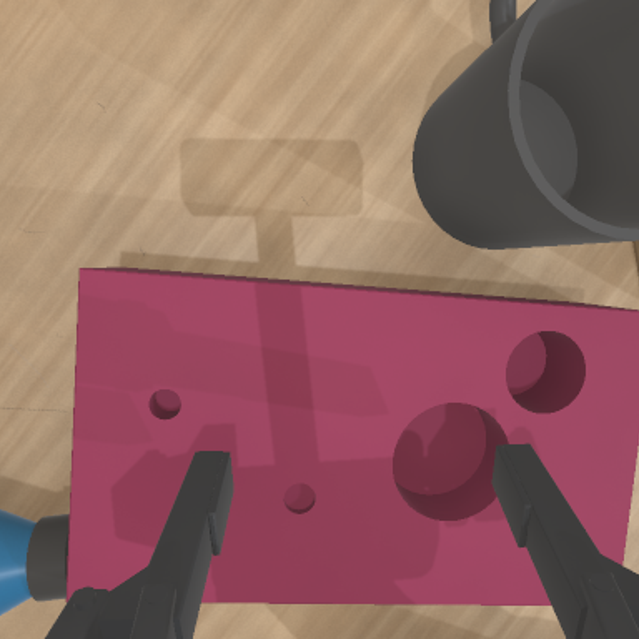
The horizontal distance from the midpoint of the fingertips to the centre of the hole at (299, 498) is 26 millimetres.
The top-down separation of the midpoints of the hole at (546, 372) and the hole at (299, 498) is 97 millimetres.
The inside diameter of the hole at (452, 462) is 43 millimetres.
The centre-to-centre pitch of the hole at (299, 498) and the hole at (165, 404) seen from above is 56 millimetres.
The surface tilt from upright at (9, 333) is 90°.
